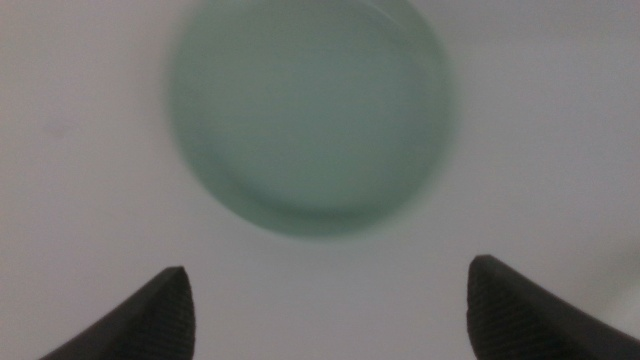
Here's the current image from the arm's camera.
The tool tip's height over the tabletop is 16.6 centimeters.
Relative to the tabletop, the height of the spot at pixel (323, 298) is 0.0 centimeters.
